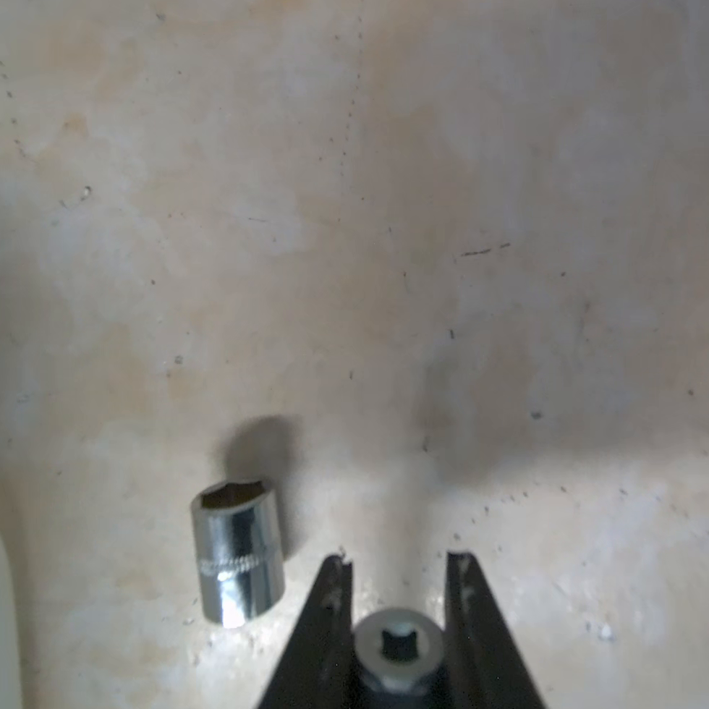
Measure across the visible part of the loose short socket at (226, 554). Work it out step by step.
Actual span ≈ 2.0 cm
Endpoints: (195, 557), (282, 549)
Apparent span = √((282 − 195)² + (557 − 549)²) = 87 px
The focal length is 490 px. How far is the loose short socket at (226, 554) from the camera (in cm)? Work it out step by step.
Distance from the camera = focal length × actual span ÷ apparent span = 490 × 2.0 ÷ 87 = 11.3 cm
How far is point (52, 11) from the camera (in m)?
0.128
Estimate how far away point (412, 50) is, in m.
0.124
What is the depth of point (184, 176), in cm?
12.8
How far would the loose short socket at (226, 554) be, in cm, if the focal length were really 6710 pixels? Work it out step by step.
Distance from the camera = focal length × actual span ÷ apparent span = 6710 × 2.0 ÷ 87 = 154.3 cm
